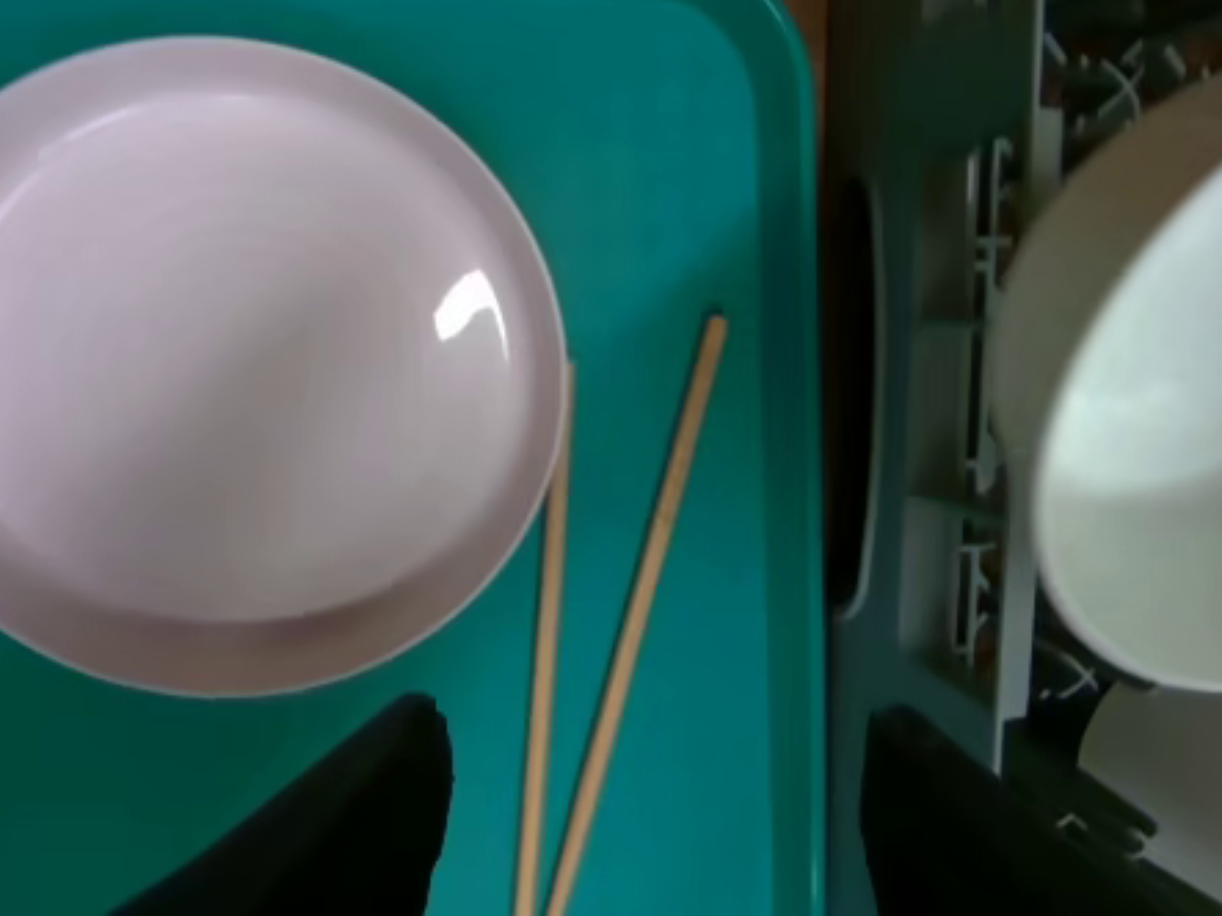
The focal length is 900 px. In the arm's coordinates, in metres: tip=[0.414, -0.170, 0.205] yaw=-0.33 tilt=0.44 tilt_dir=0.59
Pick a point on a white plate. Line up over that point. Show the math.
White plate: at (205, 349)
Going straight down, the gripper lands at: (482, 461)
Gap right in the picture ≈ -0.080 m
Gap up in the picture ≈ 0.036 m
Picture right, in the arm's axes = (cos(yaw), sin(yaw)) = (cos(-0.33), sin(-0.33)) = (0.946, -0.324)
Picture up, in the arm's axes = (-sin(yaw), cos(yaw)) = (0.324, 0.946)
Move = gap right × picture right + gap up × picture up = -0.080 × (0.946, -0.324) + 0.036 × (0.324, 0.946) = (-0.064, 0.060) m
New position = tip + move = (0.414, -0.170) + (-0.064, 0.060) = (0.350, -0.110) m
Distance to move = √((-0.064)² + 0.060²) = 0.088 m
Lined up to begin with (within 0.02 m)? 0.088 ≥ 0.02, so no
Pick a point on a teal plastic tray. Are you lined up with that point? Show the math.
Teal plastic tray: at (23, 787)
Going straight down, the gripper lands at: (482, 461)
Gap right in the picture ≈ -0.139 m
Gap up in the picture ≈ -0.097 m
Picture right, in the arm's axes = (cos(yaw), sin(yaw)) = (cos(-0.33), sin(-0.33)) = (0.946, -0.324)
Picture up, in the arm's axes = (-sin(yaw), cos(yaw)) = (0.324, 0.946)
Move = gap right × picture right + gap up × picture up = -0.139 × (0.946, -0.324) + (-0.097) × (0.324, 0.946) = (-0.163, -0.047) m
New position = tip + move = (0.414, -0.170) + (-0.163, -0.047) = (0.251, -0.217) m
Distance to move = √((-0.163)² + (-0.047)²) = 0.170 m
Lined up (within 0.02 m)? 0.170 ≥ 0.02, so no
